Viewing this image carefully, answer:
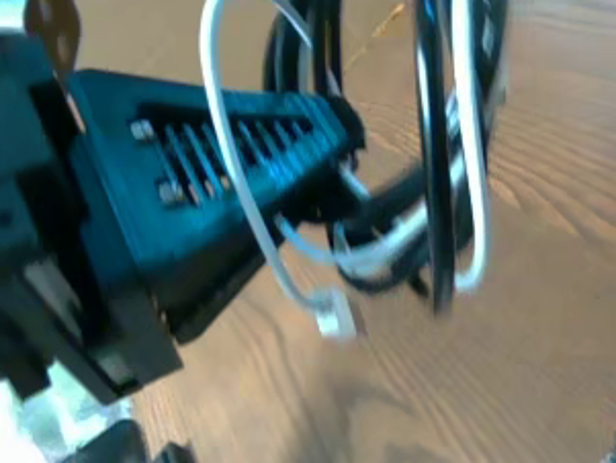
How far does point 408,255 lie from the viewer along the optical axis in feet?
0.524

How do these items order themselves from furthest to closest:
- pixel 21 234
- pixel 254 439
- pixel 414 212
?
pixel 254 439 → pixel 414 212 → pixel 21 234

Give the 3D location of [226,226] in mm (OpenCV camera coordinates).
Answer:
(-20, -1, 166)

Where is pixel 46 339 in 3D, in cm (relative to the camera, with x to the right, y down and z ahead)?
(-5.9, 2.4, 15.6)

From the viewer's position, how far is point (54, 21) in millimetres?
215

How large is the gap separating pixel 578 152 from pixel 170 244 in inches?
18.31

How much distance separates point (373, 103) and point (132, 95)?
28.22 inches

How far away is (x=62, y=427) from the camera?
1.058m

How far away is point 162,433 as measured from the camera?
0.757 m

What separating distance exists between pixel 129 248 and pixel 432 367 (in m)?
0.397

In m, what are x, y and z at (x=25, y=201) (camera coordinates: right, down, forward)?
(-0.055, -0.006, 0.135)

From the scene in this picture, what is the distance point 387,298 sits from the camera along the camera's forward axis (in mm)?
606

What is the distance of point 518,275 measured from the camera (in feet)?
1.657

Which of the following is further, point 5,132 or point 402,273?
point 402,273

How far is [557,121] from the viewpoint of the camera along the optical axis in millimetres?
579

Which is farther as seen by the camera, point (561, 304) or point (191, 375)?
point (191, 375)

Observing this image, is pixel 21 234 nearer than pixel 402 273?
Yes

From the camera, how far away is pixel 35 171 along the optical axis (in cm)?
13.9

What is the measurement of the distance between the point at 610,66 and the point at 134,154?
525 mm

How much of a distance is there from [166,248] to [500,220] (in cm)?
44.6

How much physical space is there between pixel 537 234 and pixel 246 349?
13.91 inches

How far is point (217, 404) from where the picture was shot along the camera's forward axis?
2.316 ft

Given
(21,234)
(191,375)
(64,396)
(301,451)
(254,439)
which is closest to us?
(21,234)
